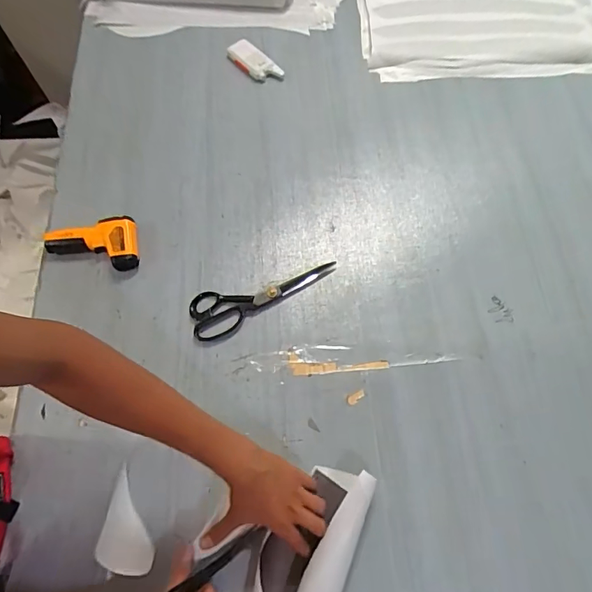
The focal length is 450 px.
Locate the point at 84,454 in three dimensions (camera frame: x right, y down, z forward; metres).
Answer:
(-0.294, 0.223, 0.652)

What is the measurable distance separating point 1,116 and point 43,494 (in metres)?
1.507

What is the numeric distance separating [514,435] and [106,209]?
2.661ft

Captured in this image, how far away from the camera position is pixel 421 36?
0.965m

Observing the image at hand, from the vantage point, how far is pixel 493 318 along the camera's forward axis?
715 millimetres

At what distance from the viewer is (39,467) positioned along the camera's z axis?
2.128 feet

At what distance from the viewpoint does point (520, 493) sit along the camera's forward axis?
0.618m

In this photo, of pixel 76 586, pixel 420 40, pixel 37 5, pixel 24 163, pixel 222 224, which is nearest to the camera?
pixel 76 586

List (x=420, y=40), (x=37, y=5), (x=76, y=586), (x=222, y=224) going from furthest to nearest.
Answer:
(x=37, y=5)
(x=420, y=40)
(x=222, y=224)
(x=76, y=586)

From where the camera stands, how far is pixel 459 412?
0.658m

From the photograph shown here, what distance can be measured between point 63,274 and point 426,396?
0.615 meters

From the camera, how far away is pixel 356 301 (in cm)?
73.9

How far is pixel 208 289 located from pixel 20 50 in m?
1.197

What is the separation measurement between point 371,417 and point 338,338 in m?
0.130

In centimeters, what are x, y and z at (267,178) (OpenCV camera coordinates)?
(-4.9, -21.3, 82.3)

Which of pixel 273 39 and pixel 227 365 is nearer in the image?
pixel 227 365

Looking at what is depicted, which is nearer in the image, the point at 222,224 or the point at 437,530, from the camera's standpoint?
the point at 437,530

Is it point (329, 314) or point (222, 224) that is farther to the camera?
point (222, 224)

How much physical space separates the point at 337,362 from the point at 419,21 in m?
0.793

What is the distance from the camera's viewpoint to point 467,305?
0.727 metres

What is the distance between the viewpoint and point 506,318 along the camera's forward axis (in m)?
0.713

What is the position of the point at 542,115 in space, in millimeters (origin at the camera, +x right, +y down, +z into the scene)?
(547, -398, 968)

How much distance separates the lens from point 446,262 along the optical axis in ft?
2.514
